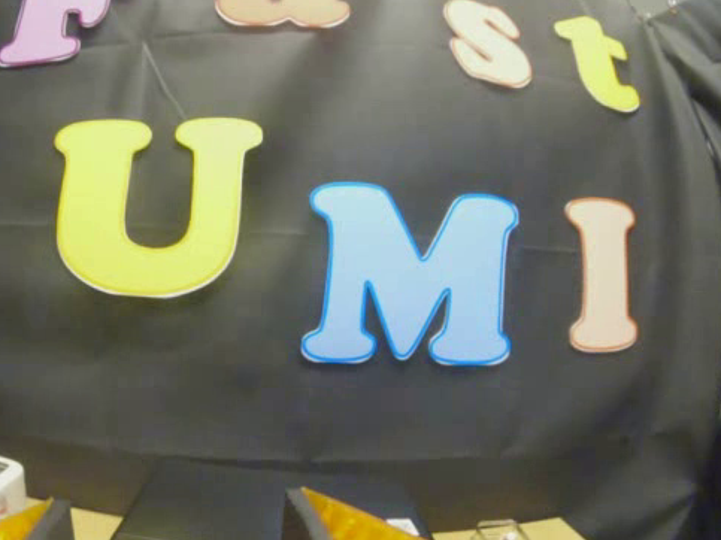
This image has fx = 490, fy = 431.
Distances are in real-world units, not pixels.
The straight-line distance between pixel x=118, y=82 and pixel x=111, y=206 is 27.3 cm.
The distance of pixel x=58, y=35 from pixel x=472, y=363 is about 102.4 cm.
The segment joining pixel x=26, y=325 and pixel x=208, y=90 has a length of 56.1 cm.
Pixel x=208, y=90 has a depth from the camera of 74.4 cm.
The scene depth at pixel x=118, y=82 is 71.1 cm.
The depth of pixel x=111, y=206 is 67.6 cm.
